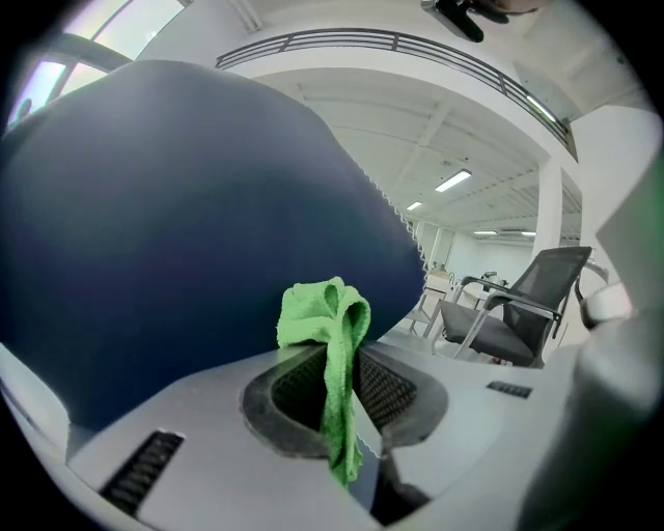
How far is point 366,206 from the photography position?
5.78 inches

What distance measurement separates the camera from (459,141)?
169.1 cm

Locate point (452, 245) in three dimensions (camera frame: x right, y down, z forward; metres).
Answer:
(4.440, -0.728, 5.024)

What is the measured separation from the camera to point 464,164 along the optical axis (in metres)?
1.982

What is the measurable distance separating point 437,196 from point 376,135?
2.906 metres

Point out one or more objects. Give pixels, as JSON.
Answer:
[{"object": "green cloth", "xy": [329, 343]}]

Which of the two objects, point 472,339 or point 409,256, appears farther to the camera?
point 472,339

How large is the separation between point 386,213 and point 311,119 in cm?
14.1

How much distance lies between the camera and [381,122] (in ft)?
6.461

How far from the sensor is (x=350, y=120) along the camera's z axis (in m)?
2.103

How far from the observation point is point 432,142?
6.563ft

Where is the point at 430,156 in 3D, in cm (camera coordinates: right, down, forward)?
(185.3, -210.2, 238.9)

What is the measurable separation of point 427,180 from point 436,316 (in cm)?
362.4

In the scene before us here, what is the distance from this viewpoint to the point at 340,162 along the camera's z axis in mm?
148

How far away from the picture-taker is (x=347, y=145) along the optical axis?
2.925 meters

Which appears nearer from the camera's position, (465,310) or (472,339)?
(472,339)

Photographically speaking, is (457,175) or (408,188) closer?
(457,175)

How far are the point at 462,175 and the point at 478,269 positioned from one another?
4387mm
